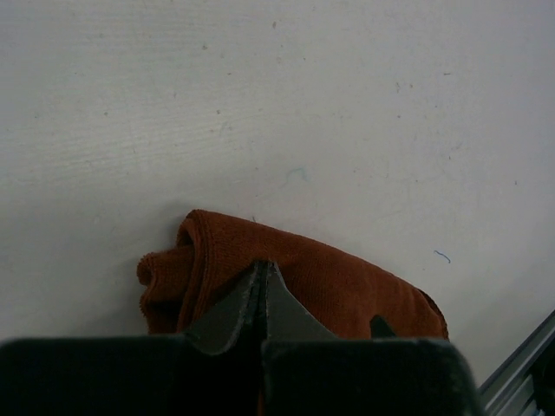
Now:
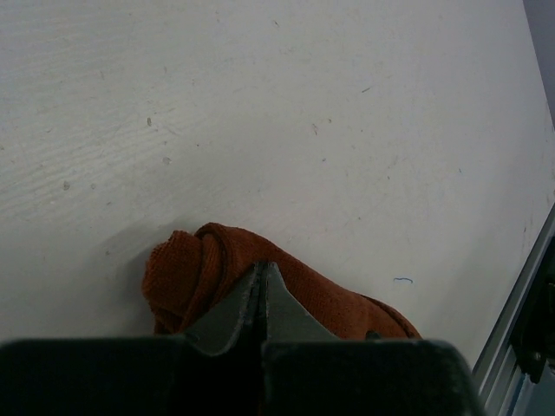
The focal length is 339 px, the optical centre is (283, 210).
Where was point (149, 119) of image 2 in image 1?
[275, 23]
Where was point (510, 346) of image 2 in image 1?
[529, 375]
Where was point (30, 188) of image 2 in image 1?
[181, 37]
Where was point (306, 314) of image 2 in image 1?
on the gripper
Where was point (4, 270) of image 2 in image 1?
[147, 89]
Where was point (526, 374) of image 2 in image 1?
[541, 411]
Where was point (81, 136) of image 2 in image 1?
[224, 14]
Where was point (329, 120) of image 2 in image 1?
[411, 86]
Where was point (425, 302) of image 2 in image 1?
[457, 287]
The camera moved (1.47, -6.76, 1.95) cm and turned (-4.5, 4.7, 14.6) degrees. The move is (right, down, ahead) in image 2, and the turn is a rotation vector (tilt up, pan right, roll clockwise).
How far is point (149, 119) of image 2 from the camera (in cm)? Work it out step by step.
In image 1: (275, 23)
Lens distortion: small
Corrected for the turn = (275, 23) rotated by (4.5, -4.7, -14.6) degrees = (193, -3)
Shift in y = -3 - 119 = -122 px
Pixels from centre = -3 - 210 = -213 px
Depth = (focal length * move down - pixels from centre * move ahead) / shift = (339 * (-6.76) - (-213) * 1.95) / (-122) = (-2291.64 - (-415.35)) / (-122) = -1876.29 / (-122) = 15.4 cm
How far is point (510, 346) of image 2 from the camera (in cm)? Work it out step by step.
In image 1: (529, 375)
Lens distortion: small
Corrected for the turn = (529, 375) rotated by (4.5, -4.7, -14.6) degrees = (510, 278)
Shift in y = 278 - 346 = -68 px
Pixels from centre = 278 - 210 = 68 px
Depth = (focal length * move down - pixels from centre * move ahead) / shift = (339 * (-6.76) - 68 * 1.95) / (-68) = (-2291.64 - 132.6) / (-68) = -2424.24 / (-68) = 35.7 cm
